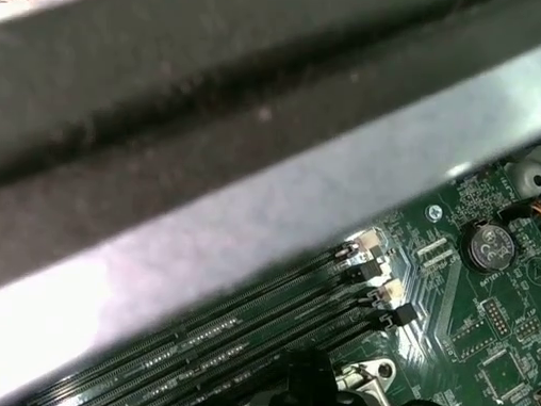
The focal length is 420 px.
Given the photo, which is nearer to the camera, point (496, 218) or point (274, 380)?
point (274, 380)

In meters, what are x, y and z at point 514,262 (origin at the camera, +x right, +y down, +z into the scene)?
(0.109, 0.027, 0.184)

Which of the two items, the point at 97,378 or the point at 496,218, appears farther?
the point at 496,218

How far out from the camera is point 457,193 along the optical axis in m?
0.188

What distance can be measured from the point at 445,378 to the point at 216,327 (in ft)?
0.314

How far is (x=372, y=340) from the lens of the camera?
0.169 meters

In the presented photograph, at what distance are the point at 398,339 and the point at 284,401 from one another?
8.3cm

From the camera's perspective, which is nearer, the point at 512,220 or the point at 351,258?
the point at 351,258

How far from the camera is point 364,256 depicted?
0.161 m

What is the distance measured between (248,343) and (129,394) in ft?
0.153

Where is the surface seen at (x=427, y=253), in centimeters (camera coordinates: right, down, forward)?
(6.8, 2.2, 18.0)

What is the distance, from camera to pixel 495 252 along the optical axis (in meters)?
0.177

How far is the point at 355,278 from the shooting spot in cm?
17.3

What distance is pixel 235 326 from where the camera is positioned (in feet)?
0.538

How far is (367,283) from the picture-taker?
0.174 metres

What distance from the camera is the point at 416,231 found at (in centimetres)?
18.2

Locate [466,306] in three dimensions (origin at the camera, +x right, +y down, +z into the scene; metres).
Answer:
(0.084, 0.044, 0.177)

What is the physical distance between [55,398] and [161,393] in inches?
1.45

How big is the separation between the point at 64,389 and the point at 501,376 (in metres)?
0.172

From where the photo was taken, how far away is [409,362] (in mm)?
169
